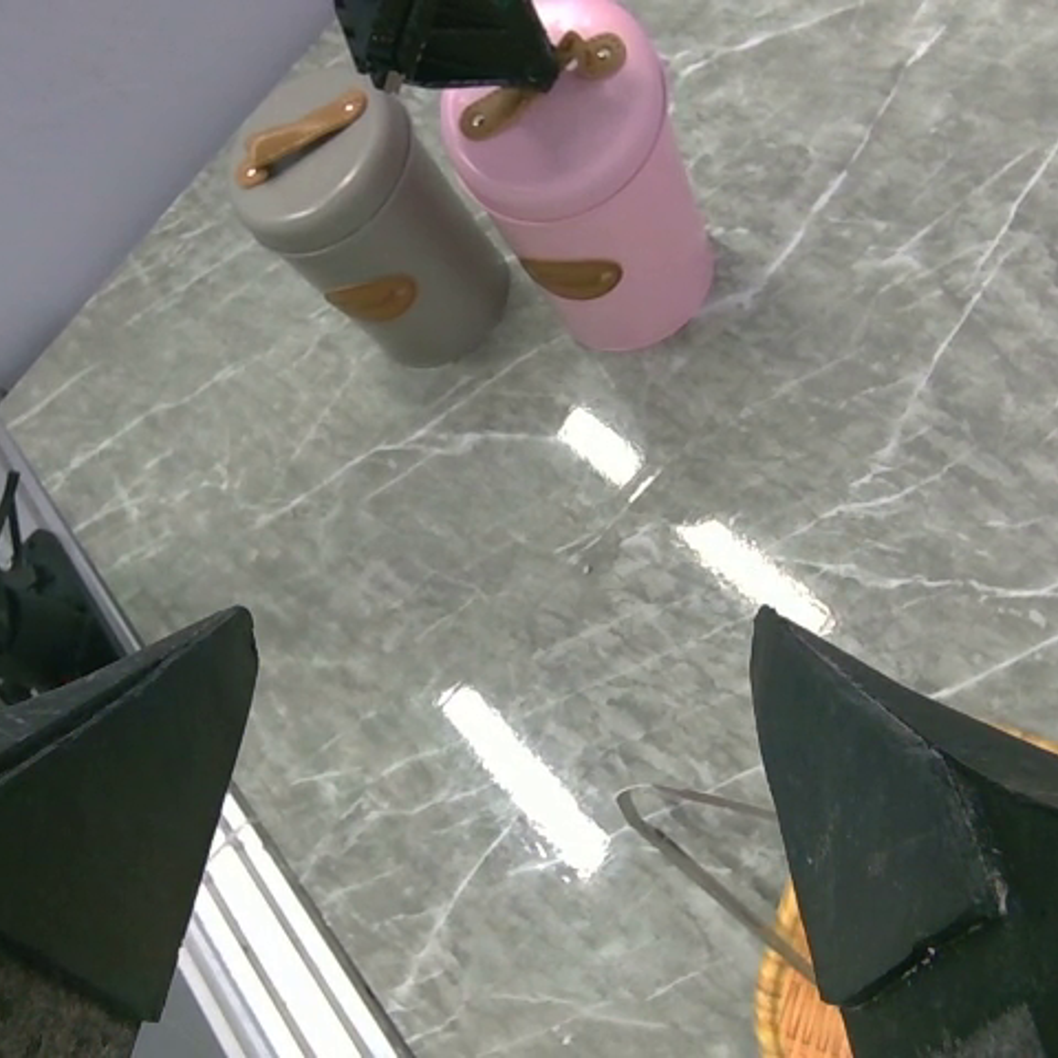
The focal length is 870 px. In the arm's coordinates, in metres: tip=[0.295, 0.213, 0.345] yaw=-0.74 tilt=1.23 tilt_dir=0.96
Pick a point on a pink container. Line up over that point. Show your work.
Pink container: at (583, 186)
Spot straight below the gripper: (760, 759)
Gap right in the picture ≈ -0.038 m
Gap up in the picture ≈ 0.246 m
Picture right, in the arm's axes = (cos(yaw), sin(yaw)) = (cos(-0.74), sin(-0.74)) = (0.738, -0.674)
Picture up, in the arm's axes = (-sin(yaw), cos(yaw)) = (0.674, 0.738)
Move = gap right · picture right + gap up · picture up = -0.038 · (0.738, -0.674) + 0.246 · (0.674, 0.738) = (0.138, 0.207) m
Goal = tip + move = (0.295, 0.213) + (0.138, 0.207) = (0.433, 0.420) m
Distance to move = √(0.138² + 0.207²) = 0.249 m
Lined up to begin with (within 0.02 m)? 0.249 ≥ 0.02, so no
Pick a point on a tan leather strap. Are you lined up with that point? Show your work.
Tan leather strap: at (596, 56)
Spot straight below the gripper: (760, 759)
Gap right in the picture ≈ -0.022 m
Gap up in the picture ≈ 0.293 m
Picture right, in the arm's axes = (cos(yaw), sin(yaw)) = (cos(-0.74), sin(-0.74)) = (0.738, -0.674)
Picture up, in the arm's axes = (-sin(yaw), cos(yaw)) = (0.674, 0.738)
Move = gap right · picture right + gap up · picture up = -0.022 · (0.738, -0.674) + 0.293 · (0.674, 0.738) = (0.181, 0.231) m
Goal = tip + move = (0.295, 0.213) + (0.181, 0.231) = (0.476, 0.444) m
Distance to move = √(0.181² + 0.231²) = 0.293 m
Lined up (within 0.02 m)? 0.293 ≥ 0.02, so no
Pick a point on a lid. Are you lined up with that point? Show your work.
Lid: at (342, 137)
Spot straight below the gripper: (760, 759)
Gap right in the picture ≈ -0.162 m
Gap up in the picture ≈ 0.305 m
Picture right, in the arm's axes = (cos(yaw), sin(yaw)) = (cos(-0.74), sin(-0.74)) = (0.738, -0.674)
Picture up, in the arm's axes = (-sin(yaw), cos(yaw)) = (0.674, 0.738)
Move = gap right · picture right + gap up · picture up = -0.162 · (0.738, -0.674) + 0.305 · (0.674, 0.738) = (0.086, 0.334) m
Goal = tip + move = (0.295, 0.213) + (0.086, 0.334) = (0.381, 0.547) m
Distance to move = √(0.086² + 0.334²) = 0.345 m
Lined up (within 0.02 m)? 0.345 ≥ 0.02, so no
